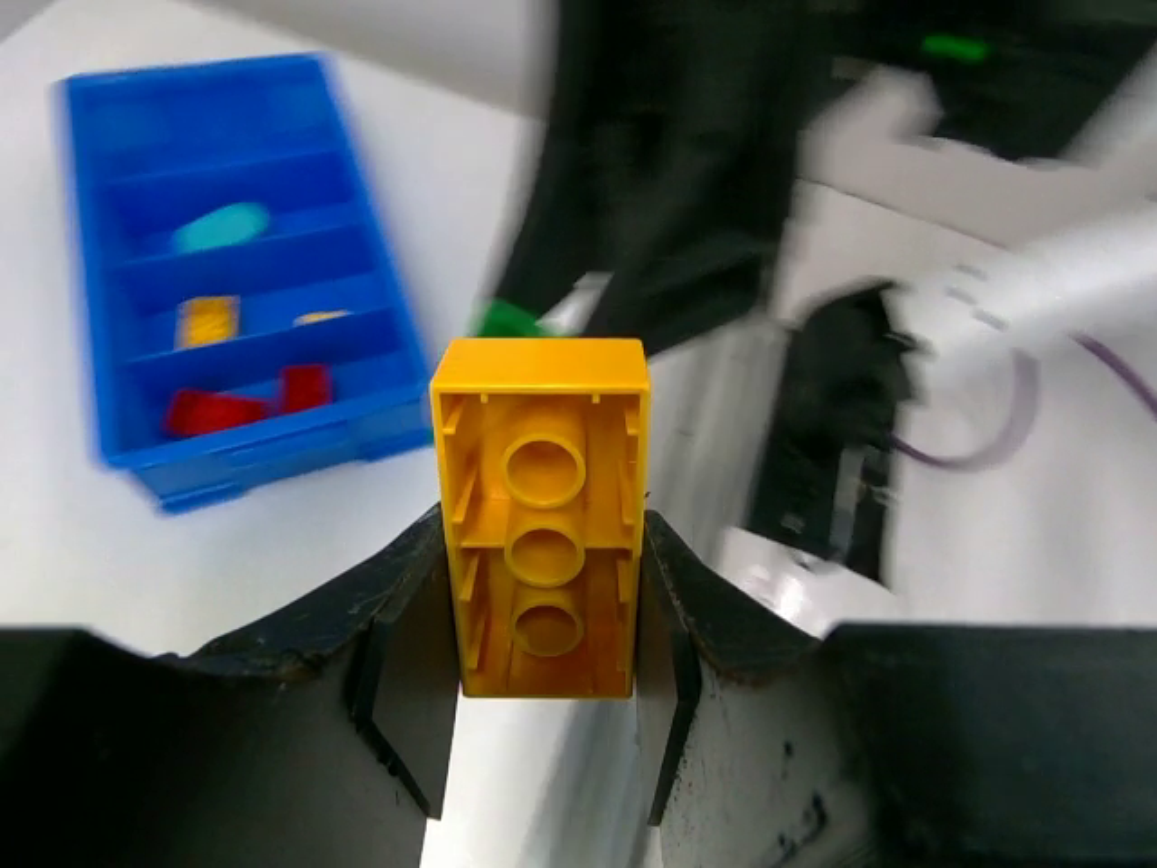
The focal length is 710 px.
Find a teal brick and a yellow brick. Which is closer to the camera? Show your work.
Teal brick: at (223, 225), depth ≈ 54.3 cm
Yellow brick: at (539, 516), depth ≈ 11.7 cm
Depths: 11.7 < 54.3
Closer: yellow brick
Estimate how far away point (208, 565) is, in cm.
45.9
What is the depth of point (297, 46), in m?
0.714
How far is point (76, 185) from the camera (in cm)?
48.3
